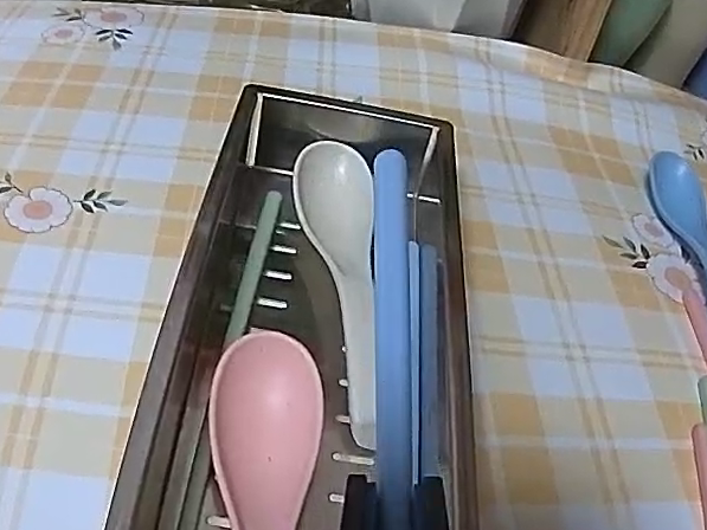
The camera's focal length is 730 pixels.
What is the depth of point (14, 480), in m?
0.21
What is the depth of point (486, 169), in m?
0.38
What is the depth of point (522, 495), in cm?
24.8
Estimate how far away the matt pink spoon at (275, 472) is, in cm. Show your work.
Physical size ~ 3.0 cm
Opposite edges: (214, 472), (313, 472)
Size in pixels = 313 - 214 = 99 px
Depth = focal length * physical size / size in pixels = 730 * 3.0 / 99 = 22.1 cm
